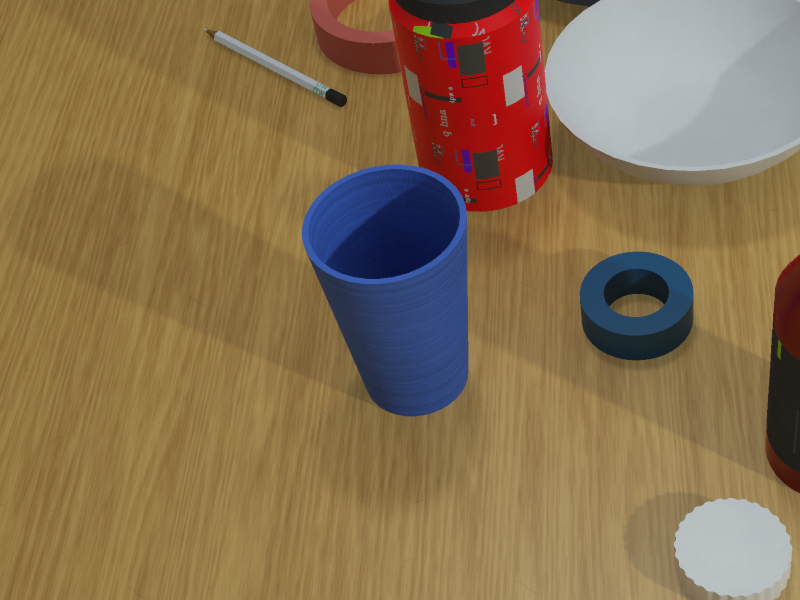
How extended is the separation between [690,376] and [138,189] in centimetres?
34.3

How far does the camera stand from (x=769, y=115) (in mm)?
831

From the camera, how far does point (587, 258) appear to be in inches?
30.95

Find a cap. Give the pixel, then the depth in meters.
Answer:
(732,552), 0.642 meters

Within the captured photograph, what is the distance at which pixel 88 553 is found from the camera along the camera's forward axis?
27.82 inches

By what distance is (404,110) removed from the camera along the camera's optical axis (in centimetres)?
88.6

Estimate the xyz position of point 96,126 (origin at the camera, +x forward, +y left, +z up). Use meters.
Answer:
(0.917, 0.186, 0.106)

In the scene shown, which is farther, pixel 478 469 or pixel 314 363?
pixel 314 363

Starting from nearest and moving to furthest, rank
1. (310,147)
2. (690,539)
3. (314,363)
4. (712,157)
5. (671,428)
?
1. (690,539)
2. (671,428)
3. (314,363)
4. (712,157)
5. (310,147)

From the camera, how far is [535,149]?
0.796 metres

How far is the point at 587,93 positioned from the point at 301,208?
174 mm

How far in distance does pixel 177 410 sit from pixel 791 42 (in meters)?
0.395

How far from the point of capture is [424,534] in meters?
0.687

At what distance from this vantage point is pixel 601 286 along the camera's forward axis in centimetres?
74.6

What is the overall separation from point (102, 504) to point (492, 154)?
10.46 inches

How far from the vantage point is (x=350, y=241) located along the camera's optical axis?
0.711m

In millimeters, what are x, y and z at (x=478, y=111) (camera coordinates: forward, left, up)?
(759, -40, 95)

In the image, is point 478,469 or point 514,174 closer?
point 478,469
